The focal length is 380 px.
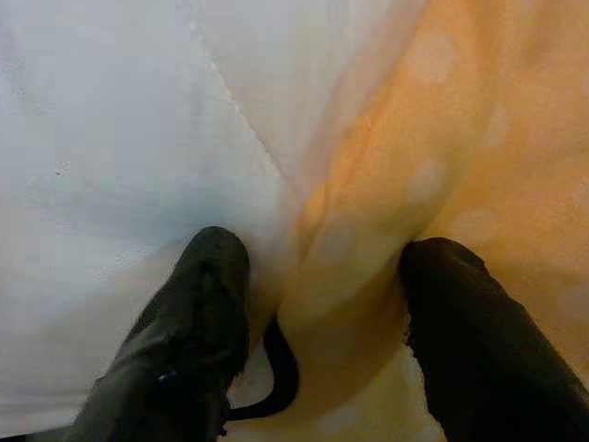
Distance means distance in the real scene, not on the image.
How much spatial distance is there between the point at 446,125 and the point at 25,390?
127 millimetres

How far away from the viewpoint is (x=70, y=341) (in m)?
0.103

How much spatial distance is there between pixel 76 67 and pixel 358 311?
8.3 cm

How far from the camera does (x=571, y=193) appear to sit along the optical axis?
0.090m

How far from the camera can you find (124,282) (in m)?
0.100

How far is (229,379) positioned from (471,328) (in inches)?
1.69

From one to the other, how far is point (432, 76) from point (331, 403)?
88mm

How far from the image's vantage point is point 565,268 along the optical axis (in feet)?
0.304

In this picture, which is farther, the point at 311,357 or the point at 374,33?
the point at 311,357

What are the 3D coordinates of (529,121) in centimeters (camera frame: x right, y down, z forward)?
(5.2, -2.2, 8.4)

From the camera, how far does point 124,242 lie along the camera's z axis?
0.097 metres

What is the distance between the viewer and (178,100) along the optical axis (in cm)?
8.2

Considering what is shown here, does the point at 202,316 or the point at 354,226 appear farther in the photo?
the point at 354,226

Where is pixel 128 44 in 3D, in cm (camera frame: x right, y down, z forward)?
(-3.4, -3.6, 7.7)

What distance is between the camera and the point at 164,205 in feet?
0.301

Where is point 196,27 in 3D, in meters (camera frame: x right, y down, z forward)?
(-0.019, -0.038, 0.075)

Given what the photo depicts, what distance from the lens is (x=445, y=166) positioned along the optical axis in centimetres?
8.5

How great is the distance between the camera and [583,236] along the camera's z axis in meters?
0.091

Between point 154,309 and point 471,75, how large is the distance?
79 mm

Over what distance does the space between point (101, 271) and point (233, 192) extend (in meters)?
0.042
